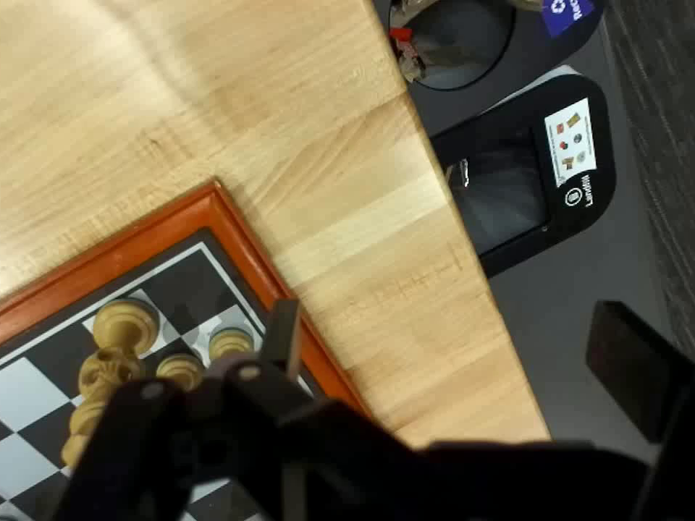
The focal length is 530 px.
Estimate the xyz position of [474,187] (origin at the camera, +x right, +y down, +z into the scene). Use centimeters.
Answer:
(25.3, -14.5, 105.8)

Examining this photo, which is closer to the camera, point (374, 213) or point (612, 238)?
point (374, 213)

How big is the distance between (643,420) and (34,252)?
31.0cm

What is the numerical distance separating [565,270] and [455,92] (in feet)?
3.351

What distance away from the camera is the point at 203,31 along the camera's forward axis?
0.280 m

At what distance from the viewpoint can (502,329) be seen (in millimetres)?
405

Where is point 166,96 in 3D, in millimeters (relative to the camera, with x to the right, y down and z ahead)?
(-98, -89, 288)

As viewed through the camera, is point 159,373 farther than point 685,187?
No

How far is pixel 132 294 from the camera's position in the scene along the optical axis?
12.19 inches

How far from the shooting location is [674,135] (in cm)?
157.8

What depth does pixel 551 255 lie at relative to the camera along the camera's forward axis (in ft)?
5.307

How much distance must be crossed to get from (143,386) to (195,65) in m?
0.226

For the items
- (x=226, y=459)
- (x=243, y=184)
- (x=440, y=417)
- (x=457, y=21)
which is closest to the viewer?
(x=226, y=459)

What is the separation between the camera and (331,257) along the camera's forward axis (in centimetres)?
35.0

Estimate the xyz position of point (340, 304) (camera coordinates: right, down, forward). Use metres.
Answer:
(-0.005, 0.030, 0.365)

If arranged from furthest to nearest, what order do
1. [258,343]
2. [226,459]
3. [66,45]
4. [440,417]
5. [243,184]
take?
[440,417] → [258,343] → [243,184] → [66,45] → [226,459]

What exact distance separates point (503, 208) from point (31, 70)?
2.894 ft

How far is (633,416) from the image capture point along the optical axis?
0.444ft

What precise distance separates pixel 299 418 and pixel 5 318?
28.1 cm

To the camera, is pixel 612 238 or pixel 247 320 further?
pixel 612 238

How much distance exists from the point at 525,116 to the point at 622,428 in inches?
66.63

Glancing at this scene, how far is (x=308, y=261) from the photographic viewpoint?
348 mm

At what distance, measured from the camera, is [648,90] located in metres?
1.496
